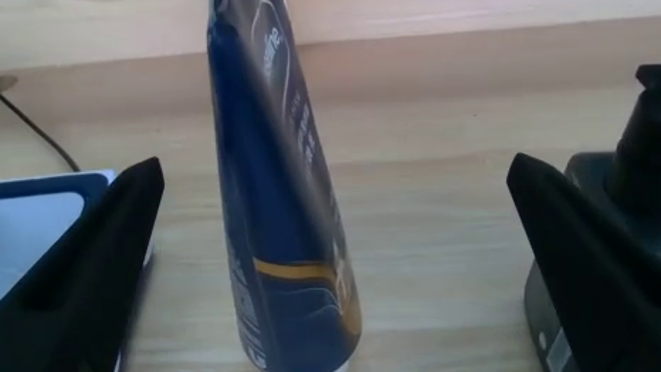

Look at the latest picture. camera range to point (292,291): 154 mm
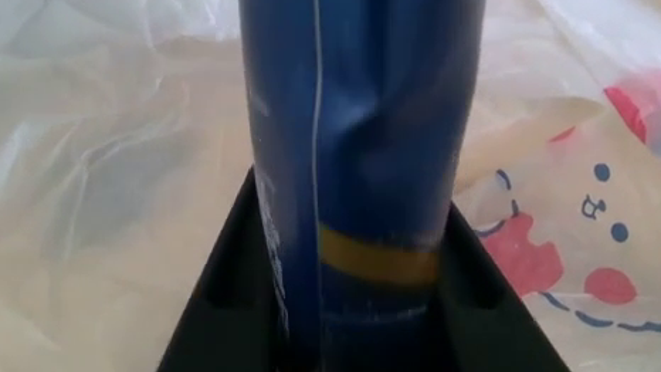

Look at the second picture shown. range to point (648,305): 166 mm
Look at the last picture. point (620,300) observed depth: 168 mm
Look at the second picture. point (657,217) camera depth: 171 mm
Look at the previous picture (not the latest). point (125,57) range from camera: 479 mm
